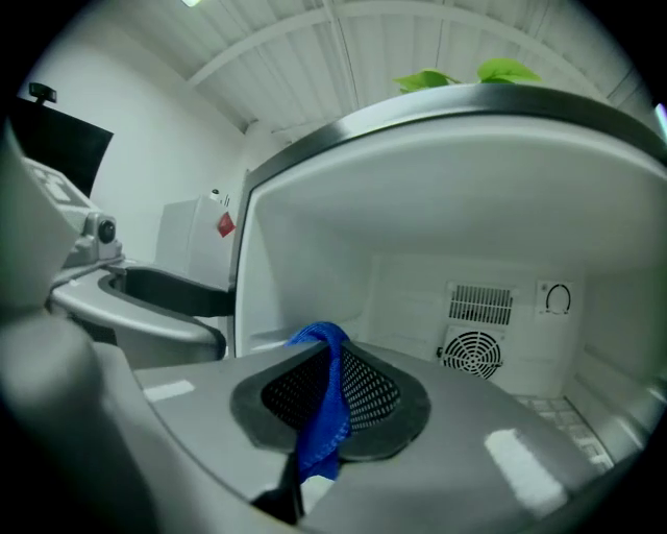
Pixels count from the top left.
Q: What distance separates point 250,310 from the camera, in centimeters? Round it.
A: It's about 11 centimeters away.
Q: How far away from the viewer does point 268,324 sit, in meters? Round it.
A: Point 268,324 sits about 0.12 meters away.
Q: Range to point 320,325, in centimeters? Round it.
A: 12 centimeters or so.
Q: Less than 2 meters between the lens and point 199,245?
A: yes
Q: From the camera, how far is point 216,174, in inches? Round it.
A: Estimated at 50 inches.
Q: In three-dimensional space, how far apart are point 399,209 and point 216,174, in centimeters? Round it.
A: ~197 centimeters
